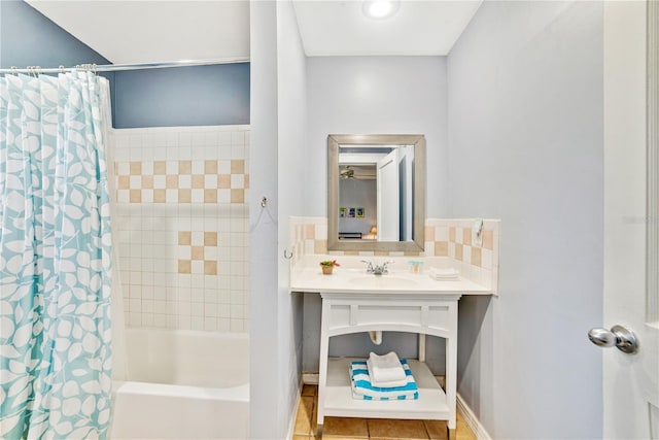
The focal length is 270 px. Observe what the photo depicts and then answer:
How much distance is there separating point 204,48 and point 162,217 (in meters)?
1.22

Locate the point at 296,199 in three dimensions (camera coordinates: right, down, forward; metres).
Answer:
(-0.20, -0.12, 1.64)

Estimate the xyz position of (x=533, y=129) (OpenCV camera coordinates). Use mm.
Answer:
(814, -361, 1094)

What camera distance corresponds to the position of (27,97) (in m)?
1.17

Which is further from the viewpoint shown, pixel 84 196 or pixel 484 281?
pixel 484 281

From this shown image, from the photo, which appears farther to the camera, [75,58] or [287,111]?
[75,58]

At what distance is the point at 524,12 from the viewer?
115 cm

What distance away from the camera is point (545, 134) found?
103 cm

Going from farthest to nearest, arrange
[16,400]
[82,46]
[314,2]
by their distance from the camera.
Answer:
1. [82,46]
2. [314,2]
3. [16,400]

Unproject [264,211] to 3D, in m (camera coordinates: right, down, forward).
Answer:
(-0.28, -0.04, 1.18)

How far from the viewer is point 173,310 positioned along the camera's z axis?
77.3 inches

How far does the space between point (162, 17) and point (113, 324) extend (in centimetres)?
169

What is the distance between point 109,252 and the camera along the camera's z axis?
1.25 m

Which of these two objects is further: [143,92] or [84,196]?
[143,92]

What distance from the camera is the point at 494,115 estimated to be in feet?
4.51

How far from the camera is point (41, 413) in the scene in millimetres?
1125

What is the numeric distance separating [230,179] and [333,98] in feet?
3.10

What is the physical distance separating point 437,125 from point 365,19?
0.85 m

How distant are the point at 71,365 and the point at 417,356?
6.43 ft

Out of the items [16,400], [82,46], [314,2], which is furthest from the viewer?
[82,46]

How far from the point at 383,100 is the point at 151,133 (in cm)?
169

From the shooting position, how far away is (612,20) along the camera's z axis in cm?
64

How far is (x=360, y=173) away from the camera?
2.01 meters
